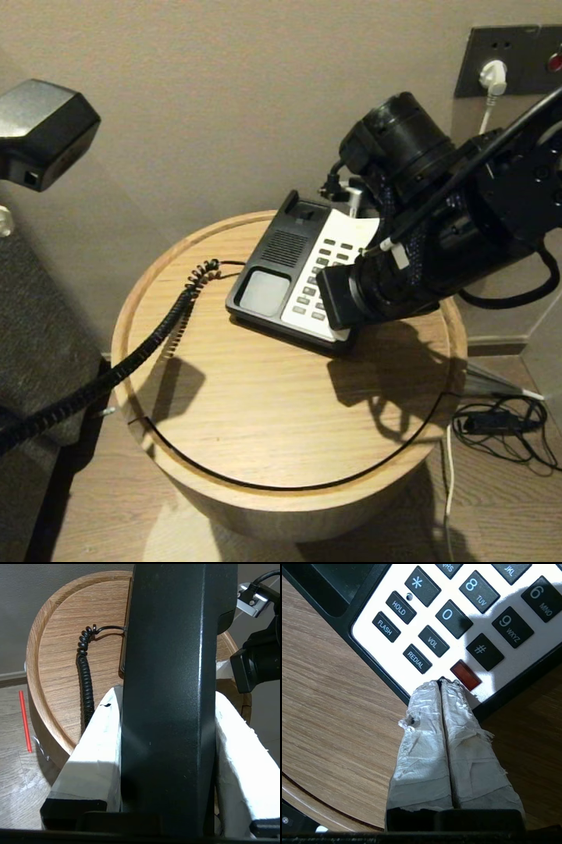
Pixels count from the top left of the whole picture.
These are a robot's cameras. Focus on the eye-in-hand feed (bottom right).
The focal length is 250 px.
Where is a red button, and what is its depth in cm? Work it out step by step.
Pixel: (465, 675)
Edge pixels: (455, 664), (476, 686)
Span in the image = sqrt((476 - 455)^2 + (686 - 664)^2) = 30 px
True span ≈ 1.4 cm
Depth = focal length * true span / span in the image = 250 * 1.4 / 30 = 11.7 cm
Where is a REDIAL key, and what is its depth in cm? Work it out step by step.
Pixel: (417, 660)
Edge pixels: (407, 648), (427, 669)
Span in the image = sqrt((427 - 407)^2 + (669 - 648)^2) = 29 px
True span ≈ 1.4 cm
Depth = focal length * true span / span in the image = 250 * 1.4 / 29 = 12.1 cm
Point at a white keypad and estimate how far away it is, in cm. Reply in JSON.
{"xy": [479, 614], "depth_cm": 10.3}
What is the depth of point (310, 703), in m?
0.19
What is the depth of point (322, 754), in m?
0.20
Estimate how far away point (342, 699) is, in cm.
17.6
